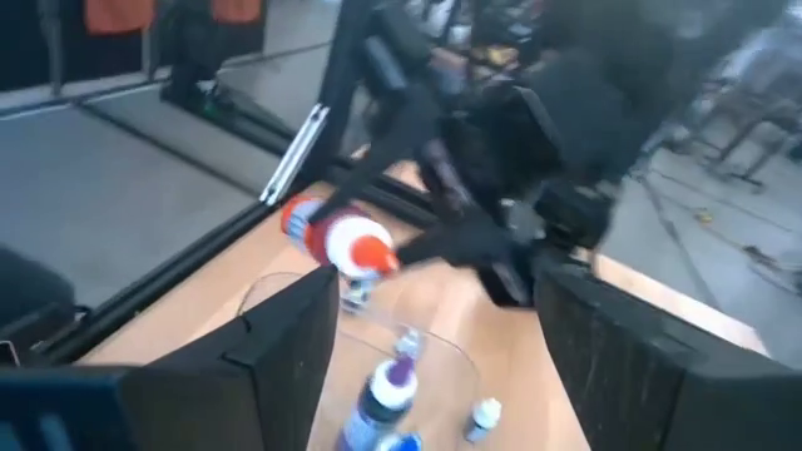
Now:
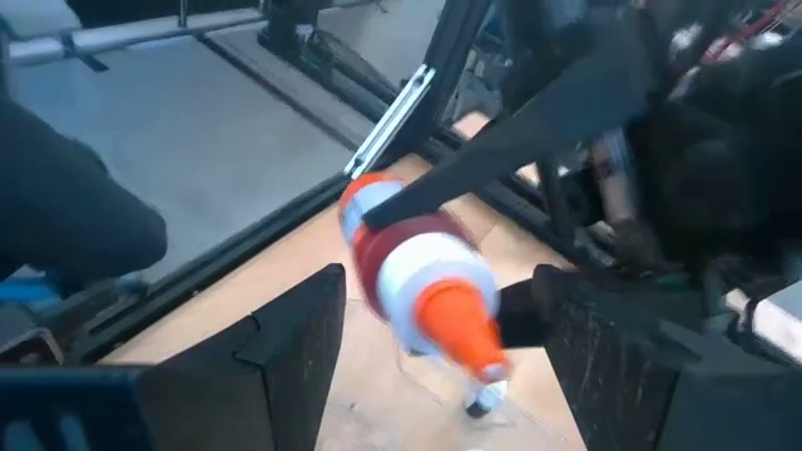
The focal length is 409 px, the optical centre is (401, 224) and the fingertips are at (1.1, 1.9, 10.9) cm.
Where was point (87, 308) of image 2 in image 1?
[39, 329]
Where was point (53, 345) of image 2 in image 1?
[15, 356]
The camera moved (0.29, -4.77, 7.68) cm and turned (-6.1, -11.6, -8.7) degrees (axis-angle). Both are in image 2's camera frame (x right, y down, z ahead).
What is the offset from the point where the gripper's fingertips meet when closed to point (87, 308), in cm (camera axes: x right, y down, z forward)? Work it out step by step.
Same point in image 1: (39, 329)
Lens distortion: small
Without the rotation = (39, 329) rotated by (6.1, 11.6, 8.7) degrees = (163, 231)
Disparity in y = 231 - 308 = -77 px
Pixels from centre = 231 - 224 = 7 px
Depth = (focal length · move down - pixels from centre · move ahead) / disparity = (409 · (-4.77) - 7 · 7.68) / (-77) = (-1950.93 - 53.76) / (-77) = -2004.69 / (-77) = 26.0 cm
Right of the camera ≈ -20.3 cm
Down from the camera ≈ 5.4 cm
Offset = (right, down, depth) - fingertips = (-20.3, 5.4, 26.0) - (1.1, 1.9, 10.9) = (-21.4, 3.5, 15.1) cm
If I closed now, would that point be between the fingertips? no
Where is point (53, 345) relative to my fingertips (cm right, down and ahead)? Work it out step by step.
Same point in image 1: (15, 356)
Lens distortion: small
Without the rotation = (15, 356) rotated by (6.1, 11.6, 8.7) degrees = (144, 250)
Disparity in y = 250 - 345 = -95 px
Pixels from centre = 250 - 224 = 26 px
Depth = (focal length · move down - pixels from centre · move ahead) / disparity = (409 · (-4.77) - 26 · 7.68) / (-95) = (-1950.93 - 199.68) / (-95) = -2150.61 / (-95) = 22.6 cm
Right of the camera ≈ -19.5 cm
Down from the camera ≈ 6.7 cm
Offset = (right, down, depth) - fingertips = (-19.5, 6.7, 22.6) - (1.1, 1.9, 10.9) = (-20.6, 4.8, 11.7) cm
If I closed now, would that point be between the fingertips? no
